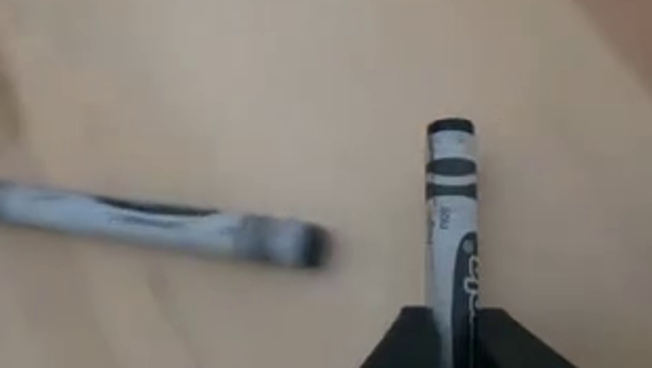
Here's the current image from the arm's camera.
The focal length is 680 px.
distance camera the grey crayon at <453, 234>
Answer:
Around 10.4 cm.
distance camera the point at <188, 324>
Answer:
Around 13.3 cm.
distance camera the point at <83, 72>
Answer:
Around 15.7 cm.
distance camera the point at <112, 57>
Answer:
Around 15.6 cm.
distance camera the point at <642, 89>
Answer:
Around 11.7 cm.
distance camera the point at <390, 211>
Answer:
Around 12.6 cm.
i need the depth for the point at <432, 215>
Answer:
That's 10.7 cm.
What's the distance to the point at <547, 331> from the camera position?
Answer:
Roughly 11.1 cm.
